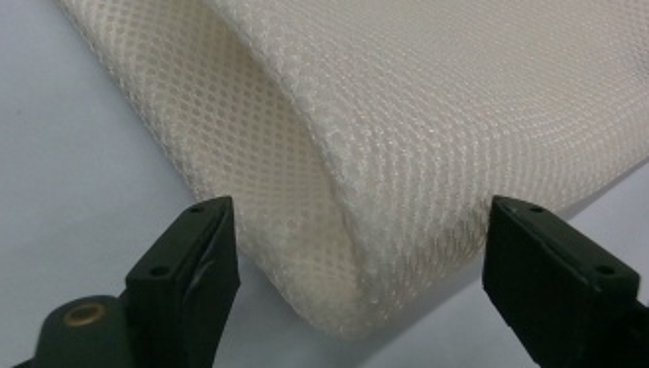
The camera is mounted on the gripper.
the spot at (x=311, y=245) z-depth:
11.4 centimeters
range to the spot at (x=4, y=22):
14.9 centimeters
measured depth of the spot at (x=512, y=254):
8.7 centimeters
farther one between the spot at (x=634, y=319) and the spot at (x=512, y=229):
the spot at (x=512, y=229)
